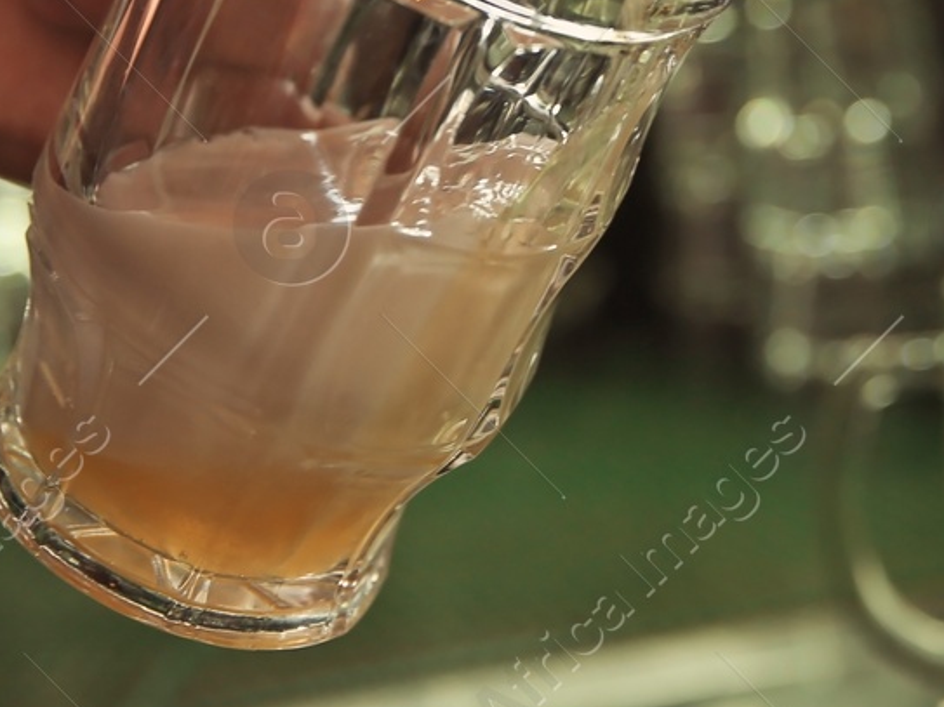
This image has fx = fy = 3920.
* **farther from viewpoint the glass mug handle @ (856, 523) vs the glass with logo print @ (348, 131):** glass mug handle
